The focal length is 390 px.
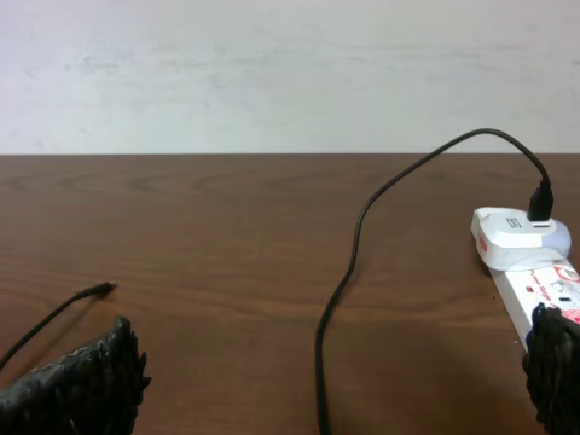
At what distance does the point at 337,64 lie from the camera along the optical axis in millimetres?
549

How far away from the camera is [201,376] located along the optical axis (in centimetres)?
29.1

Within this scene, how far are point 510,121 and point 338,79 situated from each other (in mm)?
260

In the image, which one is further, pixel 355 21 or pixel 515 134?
pixel 515 134

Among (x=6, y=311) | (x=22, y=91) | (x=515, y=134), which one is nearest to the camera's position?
(x=6, y=311)

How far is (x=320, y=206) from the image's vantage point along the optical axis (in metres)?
0.481

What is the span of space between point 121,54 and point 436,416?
60.8cm

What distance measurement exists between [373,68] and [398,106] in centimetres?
6.6

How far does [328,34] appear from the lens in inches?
20.89

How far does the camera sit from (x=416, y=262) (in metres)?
0.373

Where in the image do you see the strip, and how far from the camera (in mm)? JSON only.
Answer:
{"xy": [541, 272], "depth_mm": 305}

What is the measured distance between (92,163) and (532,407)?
0.671 m

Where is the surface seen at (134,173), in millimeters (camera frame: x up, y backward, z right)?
(67, -615, -233)

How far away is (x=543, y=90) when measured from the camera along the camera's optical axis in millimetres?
519

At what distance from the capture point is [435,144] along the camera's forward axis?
584mm

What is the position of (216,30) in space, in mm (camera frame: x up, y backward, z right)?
(260, -552, -100)

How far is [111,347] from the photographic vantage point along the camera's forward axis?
8.7cm

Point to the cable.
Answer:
(354,255)

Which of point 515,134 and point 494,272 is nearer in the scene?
point 494,272
